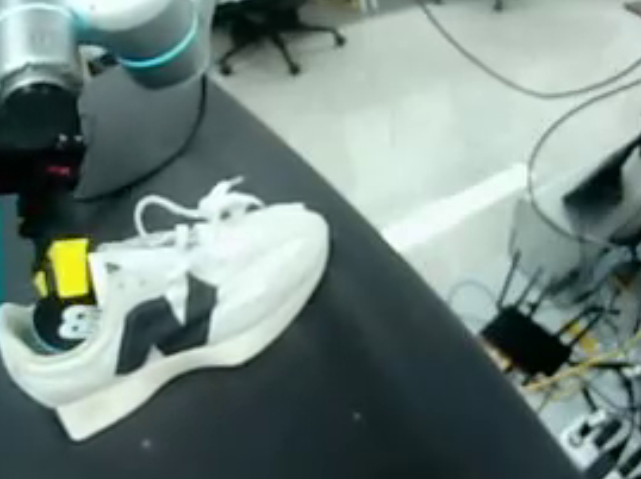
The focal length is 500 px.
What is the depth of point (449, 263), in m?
1.408
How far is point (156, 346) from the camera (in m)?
0.375
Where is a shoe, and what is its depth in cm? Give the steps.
Location: (203, 294)
Opposite edges: (124, 240), (218, 366)
Size in pixels = √((218 − 124)² + (366 − 240)²) = 157 px
Physical size ≈ 12.4 cm
Distance from the camera = focal length × physical size / size in pixels = 500 × 12.4 / 157 = 39.5 cm
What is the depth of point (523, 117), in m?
1.788
